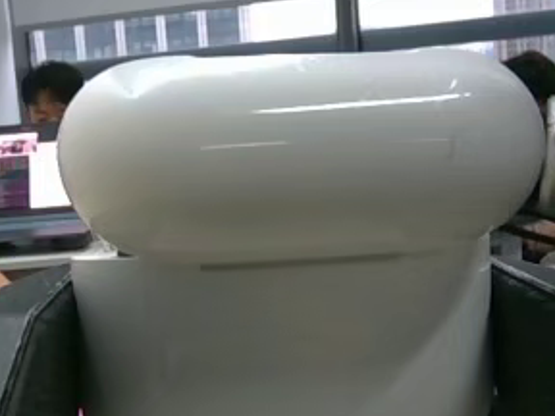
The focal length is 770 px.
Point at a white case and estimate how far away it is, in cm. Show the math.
Pixel: (299, 264)
Edge pixels: (73, 281), (487, 269)
Apparent size = √((487 − 73)² + (281 − 269)²) = 414 px
Physical size ≈ 5.0 cm
Depth = focal length × physical size / apparent size = 770 × 5.0 / 414 = 9.3 cm
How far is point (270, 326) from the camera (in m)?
0.088
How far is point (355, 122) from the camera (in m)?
0.079
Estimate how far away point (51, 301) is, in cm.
8.9
